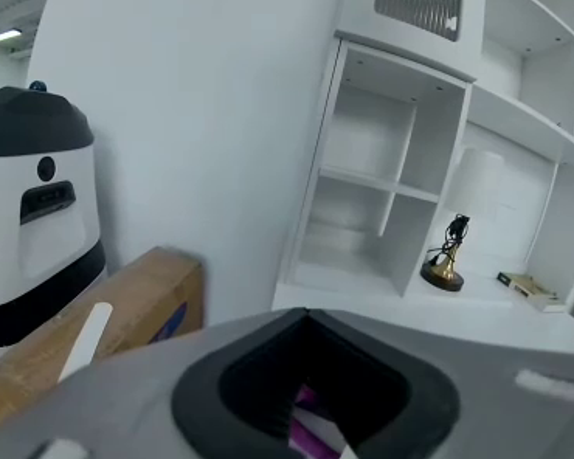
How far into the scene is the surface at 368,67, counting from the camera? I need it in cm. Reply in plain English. From where the picture was taken, the surface at 368,67 is about 39.2 cm away.
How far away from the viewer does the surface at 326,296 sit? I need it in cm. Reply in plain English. The distance between the lens and the surface at 326,296 is 48.3 cm.
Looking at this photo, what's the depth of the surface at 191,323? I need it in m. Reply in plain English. The z-distance from the camera to the surface at 191,323 is 0.647 m.
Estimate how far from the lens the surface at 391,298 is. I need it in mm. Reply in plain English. The surface at 391,298 lies at roughly 506 mm from the camera.
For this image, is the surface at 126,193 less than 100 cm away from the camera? Yes
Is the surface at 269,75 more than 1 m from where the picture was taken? No
